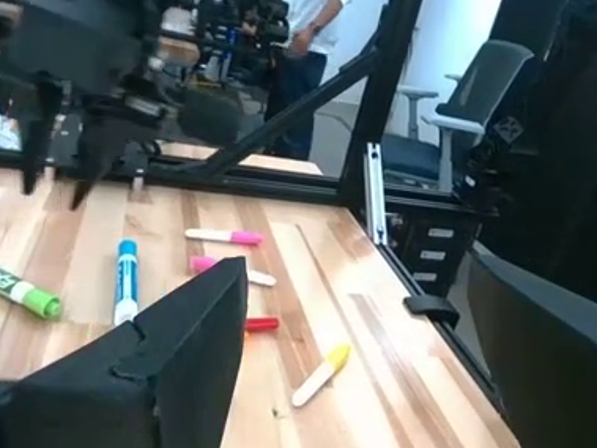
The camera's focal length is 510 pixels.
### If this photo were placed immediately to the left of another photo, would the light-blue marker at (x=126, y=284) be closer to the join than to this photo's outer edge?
No

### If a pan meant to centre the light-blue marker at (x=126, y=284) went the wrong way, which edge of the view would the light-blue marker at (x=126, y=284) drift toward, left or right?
Left

